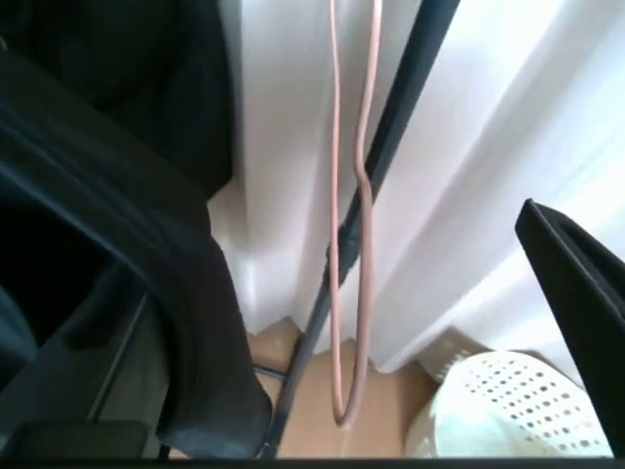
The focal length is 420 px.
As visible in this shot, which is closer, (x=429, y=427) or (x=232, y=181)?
(x=232, y=181)

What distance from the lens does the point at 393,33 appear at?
460 millimetres

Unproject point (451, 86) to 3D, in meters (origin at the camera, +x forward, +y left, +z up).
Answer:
(0.482, -0.162, 0.171)

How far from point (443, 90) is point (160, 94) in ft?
1.08

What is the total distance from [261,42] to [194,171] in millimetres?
206

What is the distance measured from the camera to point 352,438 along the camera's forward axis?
104.0 centimetres

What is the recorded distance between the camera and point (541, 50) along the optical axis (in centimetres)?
45.6

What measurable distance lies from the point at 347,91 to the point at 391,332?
64.3 cm

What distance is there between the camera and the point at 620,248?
23.04 inches

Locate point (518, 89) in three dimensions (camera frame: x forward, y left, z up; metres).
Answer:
(0.498, -0.251, 0.176)

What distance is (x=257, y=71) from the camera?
0.49 meters

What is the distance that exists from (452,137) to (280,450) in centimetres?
81.7

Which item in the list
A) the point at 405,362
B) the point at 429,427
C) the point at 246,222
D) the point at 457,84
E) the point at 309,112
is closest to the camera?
the point at 457,84

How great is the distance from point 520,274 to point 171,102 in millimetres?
626

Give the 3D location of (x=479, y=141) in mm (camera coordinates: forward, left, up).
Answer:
(579, -235, 130)

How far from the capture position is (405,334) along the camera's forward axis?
0.98 meters

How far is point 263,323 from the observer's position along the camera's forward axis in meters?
1.15

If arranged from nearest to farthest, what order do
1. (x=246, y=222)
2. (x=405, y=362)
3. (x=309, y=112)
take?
(x=309, y=112) < (x=246, y=222) < (x=405, y=362)

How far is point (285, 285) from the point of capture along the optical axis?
3.446 ft

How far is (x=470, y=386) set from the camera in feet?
3.41

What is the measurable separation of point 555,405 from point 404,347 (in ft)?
1.21

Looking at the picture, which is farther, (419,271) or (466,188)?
(419,271)

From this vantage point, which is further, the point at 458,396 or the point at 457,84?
the point at 458,396
